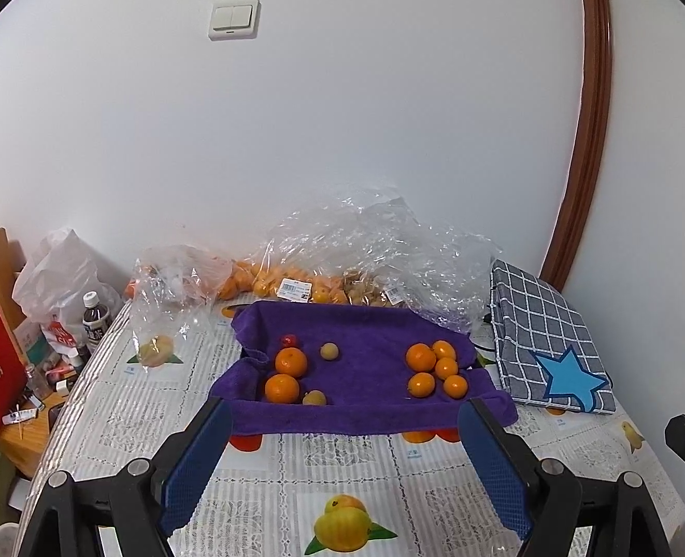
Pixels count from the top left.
If I'm looking through this camera, how far away is the blue star located at (x=572, y=379)?

41.5cm from the camera.

For this image, determine the depth of the purple towel located at (x=371, y=364).

Looks like 44.0cm.

depth from camera for the tablecloth located at (x=340, y=473)

Maybe 28.6cm.

Please give distance of the tablecloth located at (x=340, y=473) from the blue star located at (x=572, y=379).

Looks like 41.5cm.

Camera distance of the small red fruit located at (x=289, y=340)?

44.0cm.

which one closer to camera, point (x=126, y=479) or point (x=481, y=84)?

Point (x=126, y=479) sits closer.

distance from camera to point (x=193, y=525)?

20.4cm, roughly.

